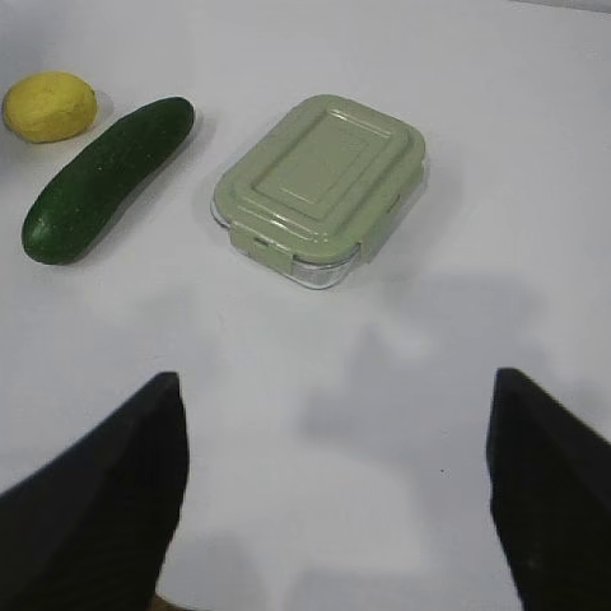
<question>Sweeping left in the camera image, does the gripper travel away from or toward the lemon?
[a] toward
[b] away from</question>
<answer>a</answer>
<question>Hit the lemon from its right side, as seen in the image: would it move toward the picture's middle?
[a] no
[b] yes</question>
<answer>a</answer>
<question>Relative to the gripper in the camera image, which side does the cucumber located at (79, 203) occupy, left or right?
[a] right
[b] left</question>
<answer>b</answer>
